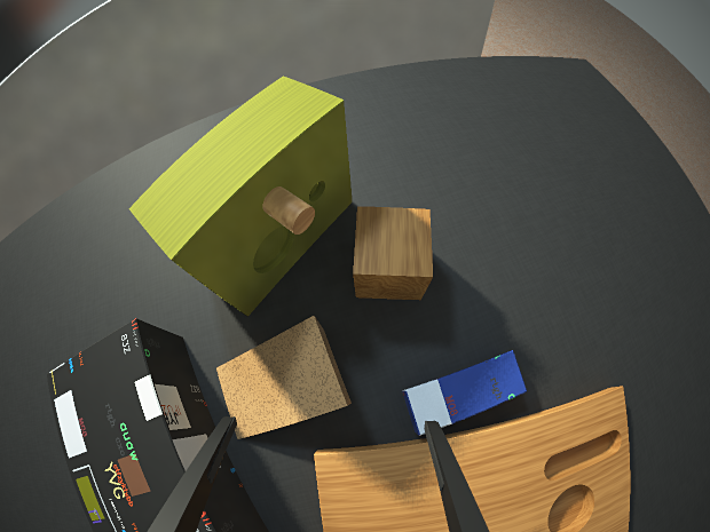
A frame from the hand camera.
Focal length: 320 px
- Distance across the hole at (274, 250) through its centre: 3.5 cm
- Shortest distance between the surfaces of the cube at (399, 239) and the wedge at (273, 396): 3.1 cm
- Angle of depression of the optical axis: 67 degrees
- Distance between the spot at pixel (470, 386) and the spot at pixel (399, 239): 9.7 cm
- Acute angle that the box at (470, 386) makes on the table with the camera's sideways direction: 16 degrees
